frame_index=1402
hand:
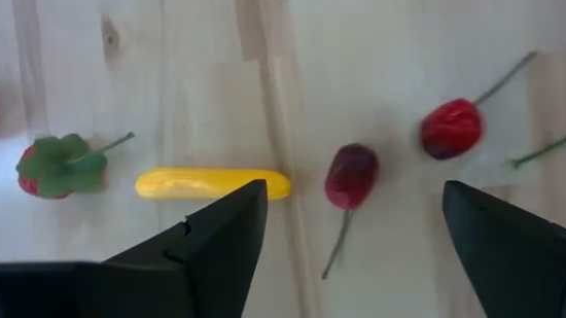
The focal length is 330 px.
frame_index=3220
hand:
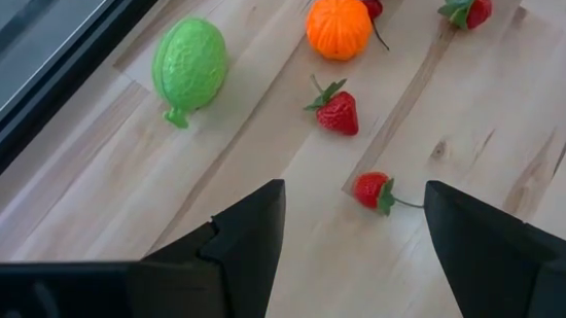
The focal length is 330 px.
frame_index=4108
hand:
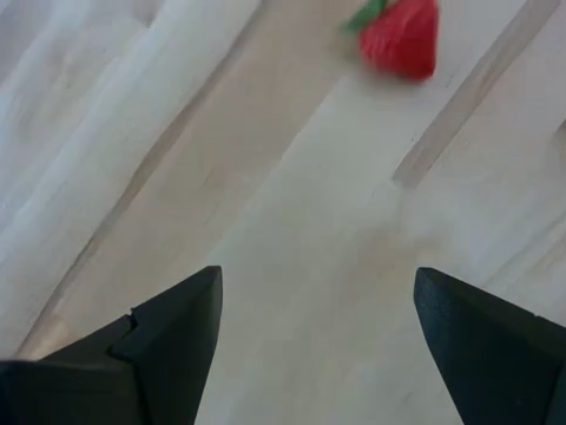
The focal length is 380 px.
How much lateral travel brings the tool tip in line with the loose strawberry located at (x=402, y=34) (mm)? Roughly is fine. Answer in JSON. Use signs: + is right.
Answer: {"right_mm": 34}
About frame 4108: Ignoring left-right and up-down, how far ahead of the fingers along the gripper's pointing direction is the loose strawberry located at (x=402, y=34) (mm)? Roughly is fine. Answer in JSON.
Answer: {"value_mm": 63}
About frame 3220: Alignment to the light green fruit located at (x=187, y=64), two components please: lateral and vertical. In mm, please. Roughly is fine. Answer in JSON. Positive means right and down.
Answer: {"right_mm": -109, "down_mm": -23}
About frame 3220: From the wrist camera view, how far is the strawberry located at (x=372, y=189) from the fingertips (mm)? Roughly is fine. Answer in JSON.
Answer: {"value_mm": 132}
